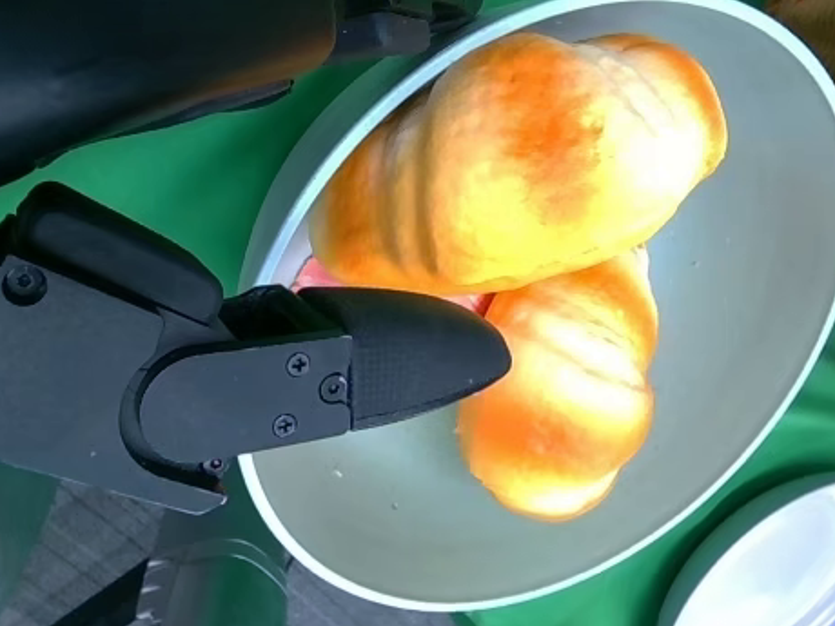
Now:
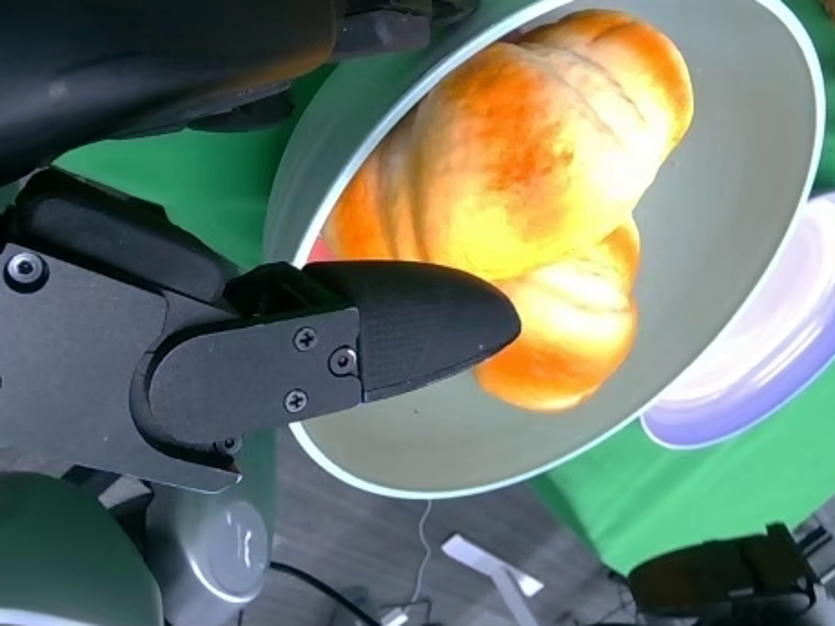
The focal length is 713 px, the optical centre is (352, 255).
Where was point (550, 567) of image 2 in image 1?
out of view
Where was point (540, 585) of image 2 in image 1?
out of view
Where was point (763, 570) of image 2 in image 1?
out of view
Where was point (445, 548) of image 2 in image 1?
out of view
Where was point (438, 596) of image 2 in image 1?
out of view
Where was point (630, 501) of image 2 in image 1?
out of view
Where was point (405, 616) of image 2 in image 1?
out of view
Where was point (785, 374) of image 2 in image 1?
out of view
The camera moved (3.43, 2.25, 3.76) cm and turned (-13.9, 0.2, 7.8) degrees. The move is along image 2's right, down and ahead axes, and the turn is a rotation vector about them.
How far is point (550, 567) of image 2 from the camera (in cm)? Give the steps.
In image 1: out of view, so can't triangulate
Estimated depth ≈ 213.7 cm
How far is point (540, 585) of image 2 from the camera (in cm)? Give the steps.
In image 1: out of view, so can't triangulate
Estimated depth ≈ 218.9 cm
